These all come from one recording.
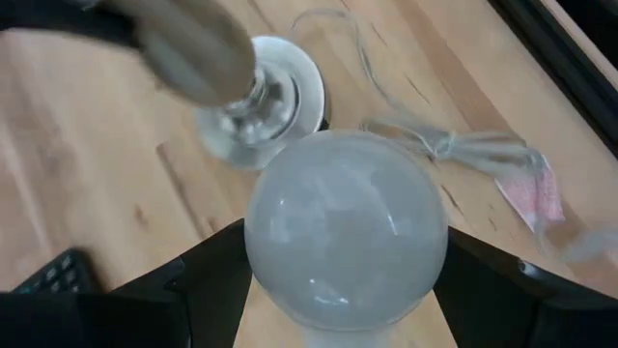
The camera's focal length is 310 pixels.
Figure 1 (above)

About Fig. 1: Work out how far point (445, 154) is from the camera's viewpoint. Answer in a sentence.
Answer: The range from the camera to point (445, 154) is 28.1 cm.
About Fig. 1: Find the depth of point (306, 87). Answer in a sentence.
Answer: From where the picture was taken, point (306, 87) is about 28.4 cm away.
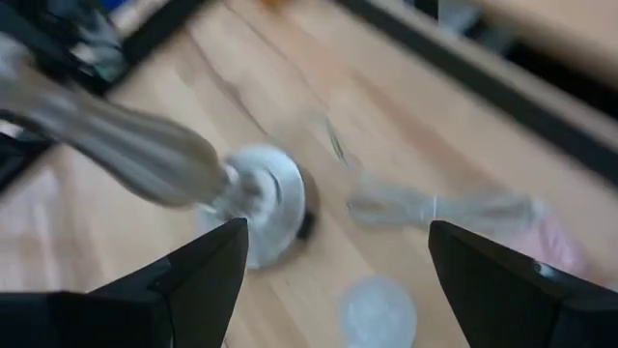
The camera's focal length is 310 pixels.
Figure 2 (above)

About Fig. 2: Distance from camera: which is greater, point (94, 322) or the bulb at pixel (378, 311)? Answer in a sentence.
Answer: Seen from the camera, of point (94, 322) and the bulb at pixel (378, 311) the further one is the bulb at pixel (378, 311).
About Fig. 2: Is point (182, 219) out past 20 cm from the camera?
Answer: Yes
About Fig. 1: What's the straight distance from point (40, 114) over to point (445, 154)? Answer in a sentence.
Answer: Taking depth into account, point (40, 114) and point (445, 154) are 46.9 cm apart.
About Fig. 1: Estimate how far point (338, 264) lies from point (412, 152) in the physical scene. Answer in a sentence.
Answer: The distance of point (412, 152) from point (338, 264) is about 23.4 cm.
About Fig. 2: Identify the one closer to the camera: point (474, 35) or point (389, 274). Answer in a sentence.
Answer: Of point (474, 35) and point (389, 274), the lower depth value goes to point (389, 274).
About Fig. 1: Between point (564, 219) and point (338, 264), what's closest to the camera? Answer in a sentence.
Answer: Measured from the camera, the closer of point (564, 219) and point (338, 264) is point (338, 264).
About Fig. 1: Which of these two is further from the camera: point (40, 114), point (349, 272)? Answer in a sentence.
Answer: From the camera's viewpoint, the farther of point (40, 114) and point (349, 272) is point (40, 114).
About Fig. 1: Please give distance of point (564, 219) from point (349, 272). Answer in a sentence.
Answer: Between point (564, 219) and point (349, 272), the distance is 27.1 cm.
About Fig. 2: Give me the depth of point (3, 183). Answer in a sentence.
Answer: Point (3, 183) has a depth from the camera of 52.6 cm.
